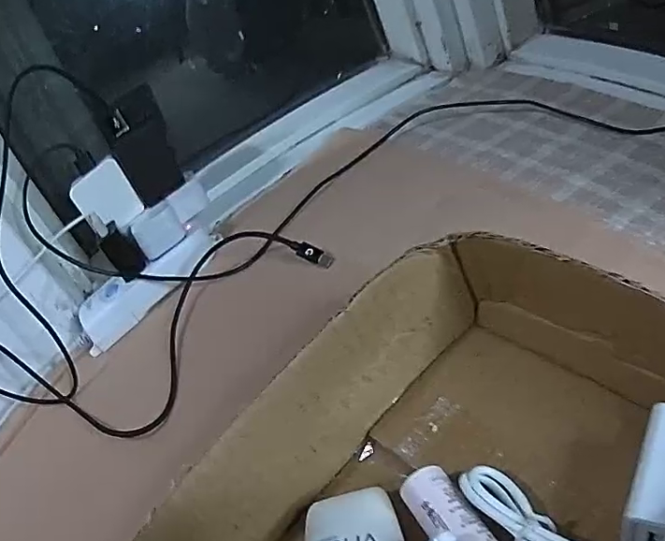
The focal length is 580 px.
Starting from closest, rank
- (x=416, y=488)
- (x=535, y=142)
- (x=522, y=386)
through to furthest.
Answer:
(x=416, y=488)
(x=522, y=386)
(x=535, y=142)

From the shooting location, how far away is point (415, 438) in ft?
0.81

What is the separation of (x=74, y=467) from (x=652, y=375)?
0.36 metres

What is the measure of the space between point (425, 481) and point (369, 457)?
0.05m

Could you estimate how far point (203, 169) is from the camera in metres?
0.54

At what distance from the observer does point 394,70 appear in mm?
579

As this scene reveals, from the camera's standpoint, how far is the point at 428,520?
19.8cm

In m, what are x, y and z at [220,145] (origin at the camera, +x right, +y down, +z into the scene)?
(-0.114, -0.125, 0.555)

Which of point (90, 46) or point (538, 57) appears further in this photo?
point (538, 57)

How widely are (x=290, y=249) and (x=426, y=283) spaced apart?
0.18m

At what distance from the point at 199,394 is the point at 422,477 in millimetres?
182

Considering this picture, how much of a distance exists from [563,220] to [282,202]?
23.5cm

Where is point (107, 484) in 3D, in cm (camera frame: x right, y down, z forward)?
(-15.0, 12.1, 33.1)

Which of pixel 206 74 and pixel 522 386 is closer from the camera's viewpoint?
pixel 522 386

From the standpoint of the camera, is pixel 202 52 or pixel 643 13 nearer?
pixel 643 13

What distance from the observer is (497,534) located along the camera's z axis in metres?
0.19

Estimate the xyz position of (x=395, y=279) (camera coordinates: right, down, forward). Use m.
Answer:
(0.028, 0.004, 0.255)

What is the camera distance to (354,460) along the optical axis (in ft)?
0.84

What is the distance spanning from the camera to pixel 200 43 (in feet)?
1.65

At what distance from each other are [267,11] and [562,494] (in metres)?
0.49

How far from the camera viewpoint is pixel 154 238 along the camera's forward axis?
44.2 centimetres

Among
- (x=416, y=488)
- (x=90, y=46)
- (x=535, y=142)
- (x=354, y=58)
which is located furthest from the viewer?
(x=354, y=58)

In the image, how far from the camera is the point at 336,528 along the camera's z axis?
21.1 centimetres
